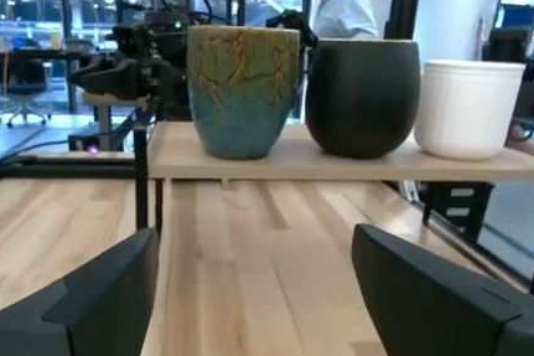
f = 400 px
How far are the tips of the gripper jaws from the plain white cylinder at 470,88?
a: 16.9 centimeters b: 36.6 centimeters c: 79.1 centimeters d: 171.2 centimeters
Answer:
b
